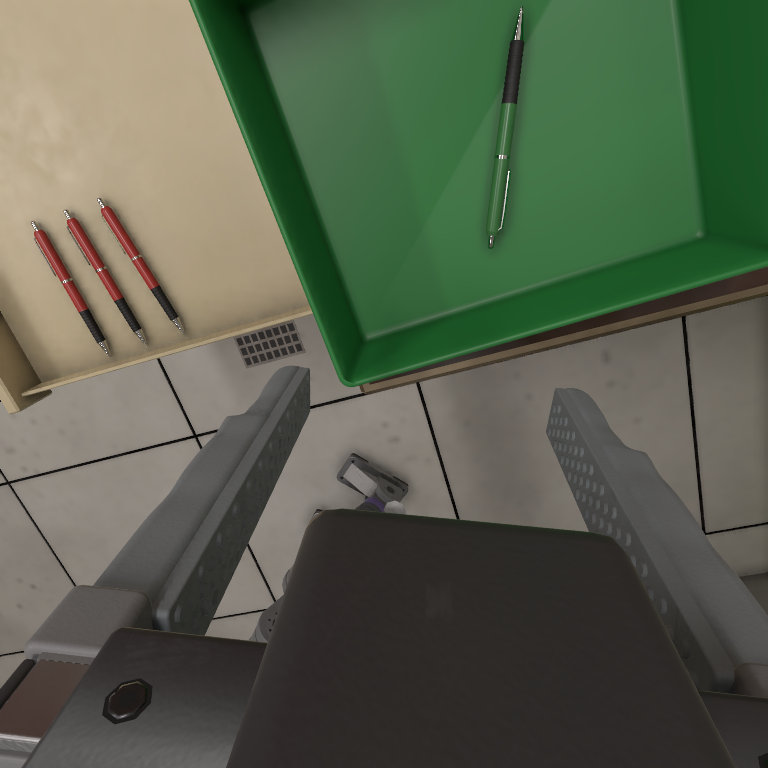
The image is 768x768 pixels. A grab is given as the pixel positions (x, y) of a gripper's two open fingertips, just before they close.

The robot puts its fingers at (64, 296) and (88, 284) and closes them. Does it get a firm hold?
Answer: Yes

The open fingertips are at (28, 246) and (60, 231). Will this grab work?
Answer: No

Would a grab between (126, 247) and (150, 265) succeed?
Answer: No

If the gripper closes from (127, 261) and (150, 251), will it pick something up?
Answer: Yes

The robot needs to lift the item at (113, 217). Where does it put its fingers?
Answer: [[133, 275], [158, 260]]

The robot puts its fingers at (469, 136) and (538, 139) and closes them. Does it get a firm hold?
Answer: Yes

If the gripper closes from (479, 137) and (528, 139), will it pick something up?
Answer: Yes

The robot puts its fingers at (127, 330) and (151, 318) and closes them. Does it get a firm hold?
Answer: No

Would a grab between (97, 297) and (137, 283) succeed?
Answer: Yes

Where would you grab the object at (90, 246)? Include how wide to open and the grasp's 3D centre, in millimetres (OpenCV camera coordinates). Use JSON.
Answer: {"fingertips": [[97, 285], [122, 272]], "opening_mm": 31, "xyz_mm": [-267, -102, 487]}

